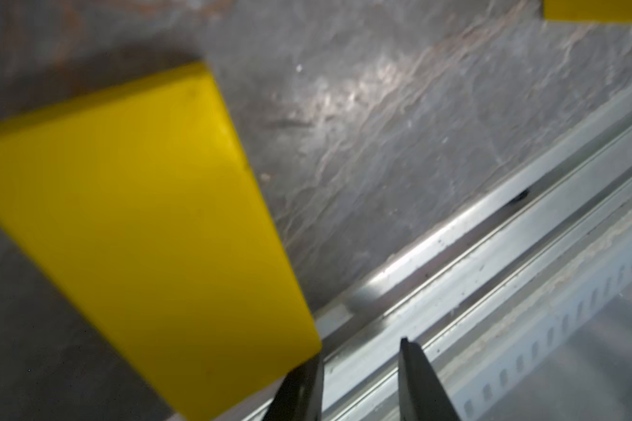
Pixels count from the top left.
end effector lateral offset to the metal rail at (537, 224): 0.071 metres to the right.
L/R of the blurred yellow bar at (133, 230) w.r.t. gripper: Left.
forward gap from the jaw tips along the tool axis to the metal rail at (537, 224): 0.041 metres.
